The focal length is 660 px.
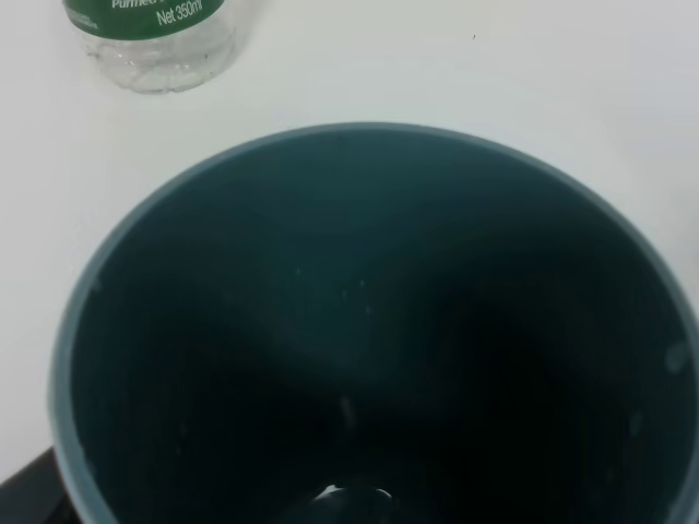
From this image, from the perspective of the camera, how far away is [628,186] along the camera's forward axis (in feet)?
0.751

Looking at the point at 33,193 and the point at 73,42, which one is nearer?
the point at 33,193

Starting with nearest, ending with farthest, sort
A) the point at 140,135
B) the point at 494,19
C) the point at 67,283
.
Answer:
the point at 67,283 → the point at 140,135 → the point at 494,19

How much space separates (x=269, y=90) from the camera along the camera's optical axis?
10.09 inches

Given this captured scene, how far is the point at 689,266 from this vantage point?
0.679 ft

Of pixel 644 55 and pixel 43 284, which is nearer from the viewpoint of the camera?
pixel 43 284

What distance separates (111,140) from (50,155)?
0.069ft

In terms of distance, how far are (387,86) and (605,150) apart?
85 millimetres

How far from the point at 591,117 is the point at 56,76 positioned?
20.7cm

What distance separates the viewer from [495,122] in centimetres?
24.7

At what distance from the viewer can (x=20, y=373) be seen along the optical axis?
183 mm

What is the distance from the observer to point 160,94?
25.6 cm

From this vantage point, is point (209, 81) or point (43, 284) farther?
point (209, 81)

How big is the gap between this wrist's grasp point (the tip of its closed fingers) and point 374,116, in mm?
156

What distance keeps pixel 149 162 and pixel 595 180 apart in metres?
0.156

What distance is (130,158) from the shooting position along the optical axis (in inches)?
9.18

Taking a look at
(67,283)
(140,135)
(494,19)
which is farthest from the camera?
(494,19)

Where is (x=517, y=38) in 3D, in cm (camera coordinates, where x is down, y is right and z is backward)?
(-9.7, 7.3, -28.3)

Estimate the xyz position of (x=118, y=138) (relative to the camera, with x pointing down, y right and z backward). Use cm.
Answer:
(-4.6, -8.3, -24.0)

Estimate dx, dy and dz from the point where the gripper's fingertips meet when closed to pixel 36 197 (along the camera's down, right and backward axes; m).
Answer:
(-0.054, -0.108, -0.101)

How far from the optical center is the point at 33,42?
0.273m

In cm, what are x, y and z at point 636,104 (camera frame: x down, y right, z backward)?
(-6.3, 11.2, -25.8)

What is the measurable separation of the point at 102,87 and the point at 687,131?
0.732 ft

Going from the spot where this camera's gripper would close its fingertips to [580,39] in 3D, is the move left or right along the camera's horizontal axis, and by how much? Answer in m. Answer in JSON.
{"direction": "right", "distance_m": 0.095}

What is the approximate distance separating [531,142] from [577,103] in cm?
3.3

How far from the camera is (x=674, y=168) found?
23.6 centimetres
